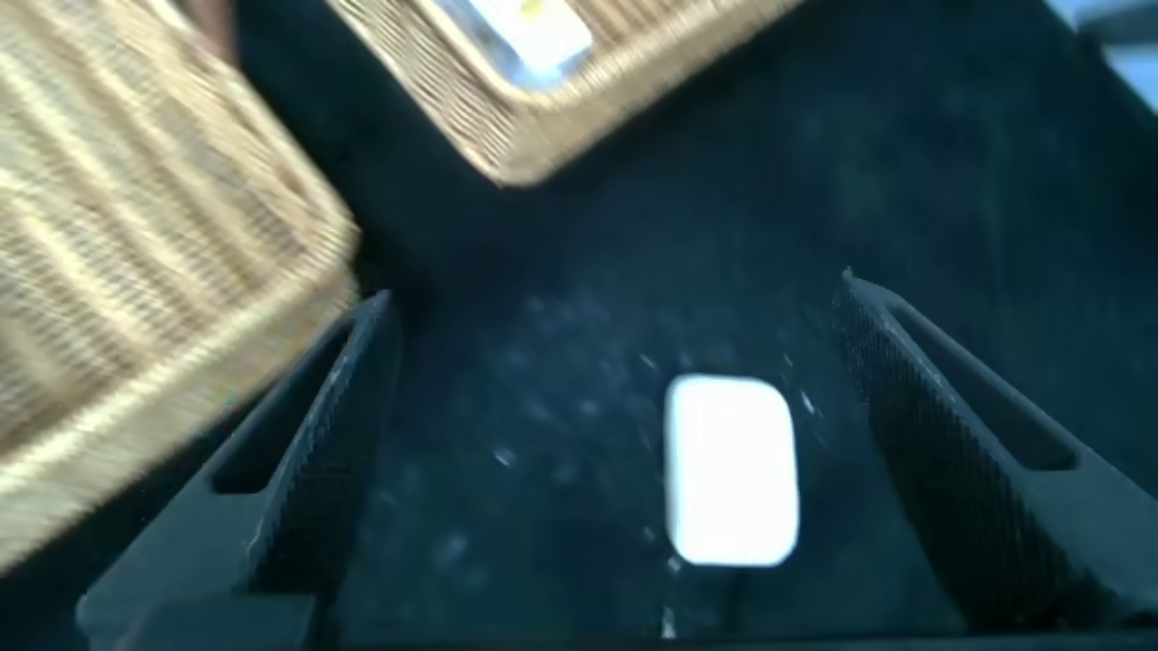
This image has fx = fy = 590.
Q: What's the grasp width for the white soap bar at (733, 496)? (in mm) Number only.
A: 65
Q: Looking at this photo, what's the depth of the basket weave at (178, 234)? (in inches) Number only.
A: 10
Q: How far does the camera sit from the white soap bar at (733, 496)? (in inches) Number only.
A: 11
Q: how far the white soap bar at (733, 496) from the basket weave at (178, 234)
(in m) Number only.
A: 0.28
